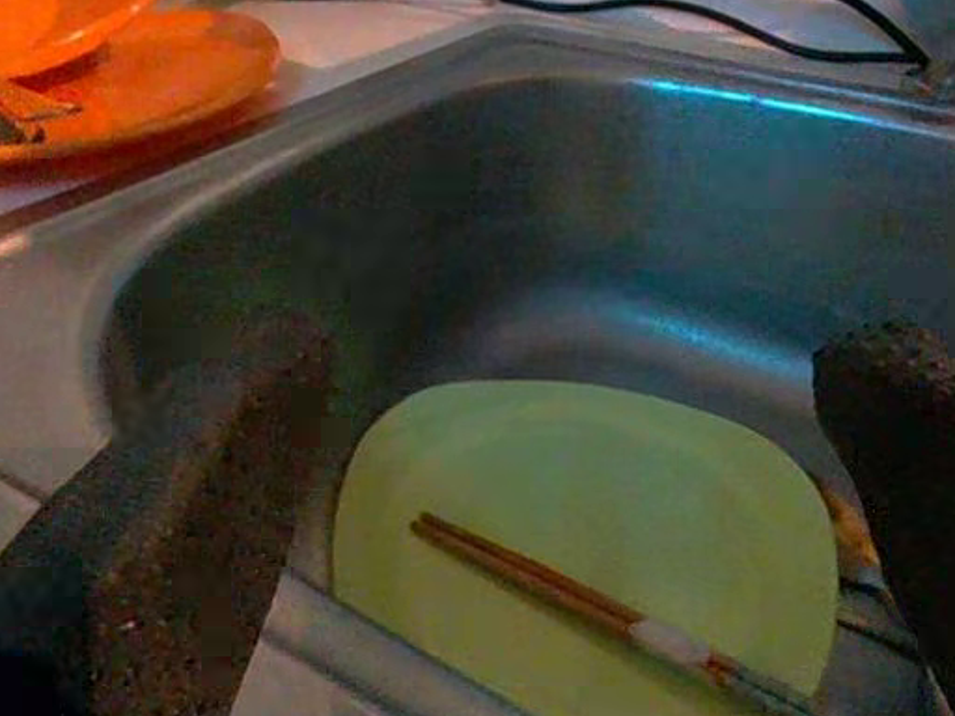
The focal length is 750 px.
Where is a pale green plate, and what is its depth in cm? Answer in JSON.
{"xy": [586, 541], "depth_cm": 33.4}
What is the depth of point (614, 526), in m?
0.34
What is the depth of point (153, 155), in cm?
28.1
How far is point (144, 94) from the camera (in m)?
0.32
